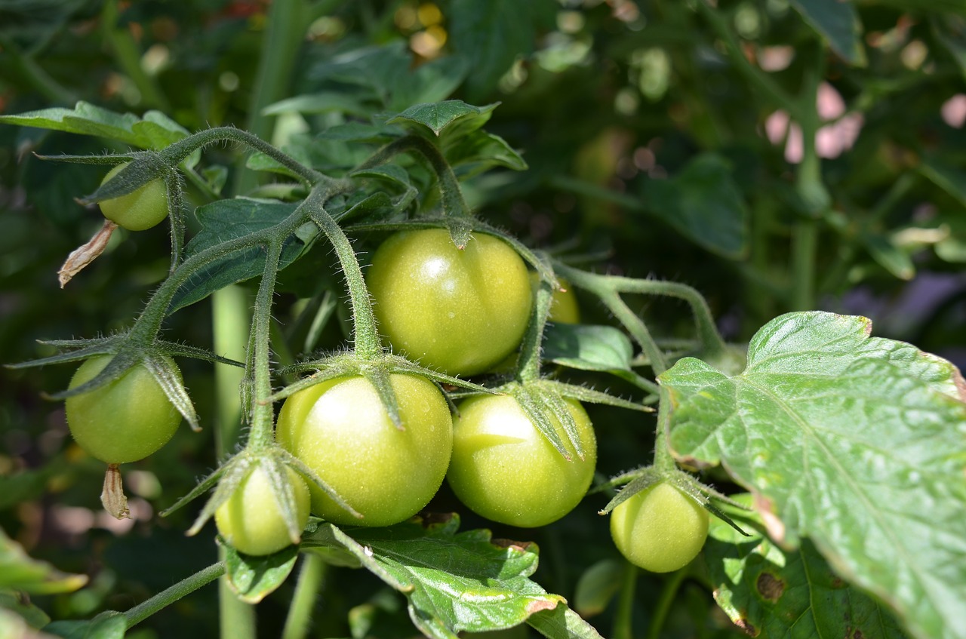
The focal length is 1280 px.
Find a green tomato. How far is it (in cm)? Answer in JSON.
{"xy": [370, 447], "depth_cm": 20.2}
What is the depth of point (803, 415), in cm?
20.7
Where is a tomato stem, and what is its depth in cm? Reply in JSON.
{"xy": [264, 352], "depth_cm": 20.4}
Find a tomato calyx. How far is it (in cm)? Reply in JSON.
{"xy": [370, 373], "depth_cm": 20.7}
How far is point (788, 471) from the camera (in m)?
0.20
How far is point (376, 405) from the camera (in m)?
0.20
